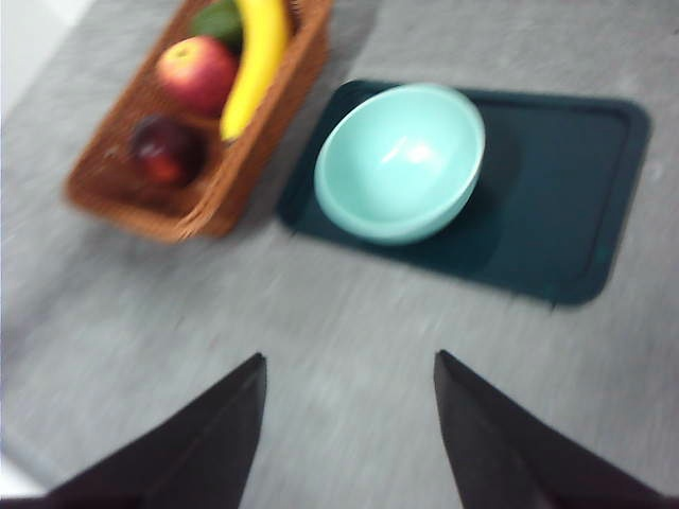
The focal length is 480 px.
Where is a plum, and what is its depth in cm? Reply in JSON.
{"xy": [164, 152], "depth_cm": 43.9}
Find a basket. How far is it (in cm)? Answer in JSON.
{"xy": [207, 207], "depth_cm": 38.2}
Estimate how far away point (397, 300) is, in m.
0.36
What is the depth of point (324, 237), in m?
0.40
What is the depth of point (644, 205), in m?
0.32
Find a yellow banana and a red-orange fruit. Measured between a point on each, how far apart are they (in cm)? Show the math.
Yellow banana: at (257, 54), depth ≈ 43.6 cm
Red-orange fruit: at (196, 72), depth ≈ 44.5 cm
Offset in the image plane ≈ 5.9 cm
Depth offset = 44.5 - 43.6 = 0.9 cm
Total distance = √(offset in the image plane² + depth offset²) = √(5.9² + 0.9²) = 6.0 cm
